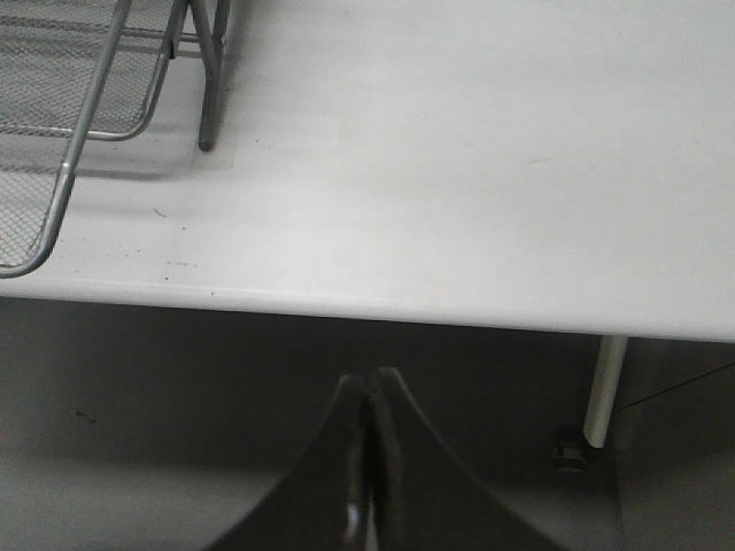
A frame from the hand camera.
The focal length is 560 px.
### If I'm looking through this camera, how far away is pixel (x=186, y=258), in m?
Around 0.377 m.

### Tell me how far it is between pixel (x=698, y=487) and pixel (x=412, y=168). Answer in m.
Somewhere around 0.576 m.

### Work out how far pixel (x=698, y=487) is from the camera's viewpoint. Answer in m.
Approximately 0.691 m.

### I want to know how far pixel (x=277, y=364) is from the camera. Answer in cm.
Roughly 106.5 cm.

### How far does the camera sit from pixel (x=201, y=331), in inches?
Estimated at 40.9 in.

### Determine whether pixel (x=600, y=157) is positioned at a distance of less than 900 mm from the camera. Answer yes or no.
Yes

